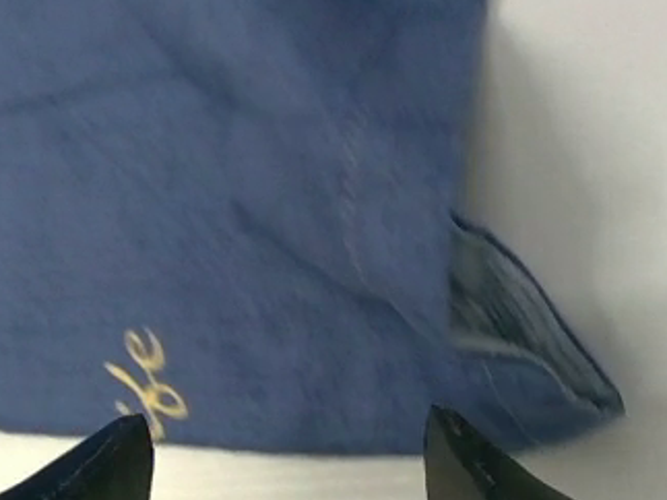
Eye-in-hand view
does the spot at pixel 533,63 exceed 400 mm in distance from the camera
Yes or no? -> no
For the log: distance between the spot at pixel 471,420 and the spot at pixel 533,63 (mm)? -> 87 mm
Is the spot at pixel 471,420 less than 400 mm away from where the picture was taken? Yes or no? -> yes
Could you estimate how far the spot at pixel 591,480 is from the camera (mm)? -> 188 mm
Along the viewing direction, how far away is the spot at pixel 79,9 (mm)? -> 253 mm
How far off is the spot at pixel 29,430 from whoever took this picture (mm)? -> 264 mm
